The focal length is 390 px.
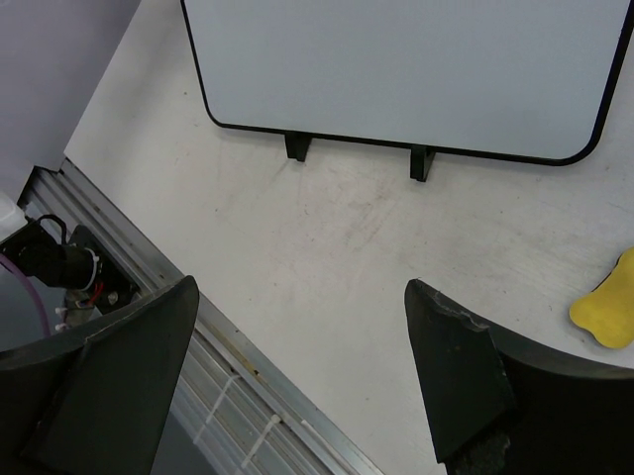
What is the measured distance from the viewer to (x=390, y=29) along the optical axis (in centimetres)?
32.0

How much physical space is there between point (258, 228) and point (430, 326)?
0.363 m

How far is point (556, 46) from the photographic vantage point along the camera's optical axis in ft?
0.863

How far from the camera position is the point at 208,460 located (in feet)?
1.426

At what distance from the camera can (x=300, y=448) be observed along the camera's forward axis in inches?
15.16

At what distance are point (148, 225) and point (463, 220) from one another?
1.437 ft

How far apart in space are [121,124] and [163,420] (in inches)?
26.01

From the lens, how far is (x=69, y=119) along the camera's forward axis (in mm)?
755

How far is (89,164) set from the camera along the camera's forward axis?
68.3 cm

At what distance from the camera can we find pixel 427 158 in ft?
1.172

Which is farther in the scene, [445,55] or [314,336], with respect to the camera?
[314,336]

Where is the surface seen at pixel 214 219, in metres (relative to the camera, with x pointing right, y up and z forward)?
(-0.133, 0.031, 0.501)

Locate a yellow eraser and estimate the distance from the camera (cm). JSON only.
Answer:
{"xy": [606, 315], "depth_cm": 27.0}

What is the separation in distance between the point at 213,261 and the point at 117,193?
25.6cm

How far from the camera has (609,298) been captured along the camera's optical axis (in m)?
0.271

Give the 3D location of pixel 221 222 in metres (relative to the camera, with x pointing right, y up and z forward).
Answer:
(-0.122, 0.027, 0.494)

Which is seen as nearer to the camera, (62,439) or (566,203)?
(62,439)

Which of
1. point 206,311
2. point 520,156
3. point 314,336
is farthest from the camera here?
point 206,311
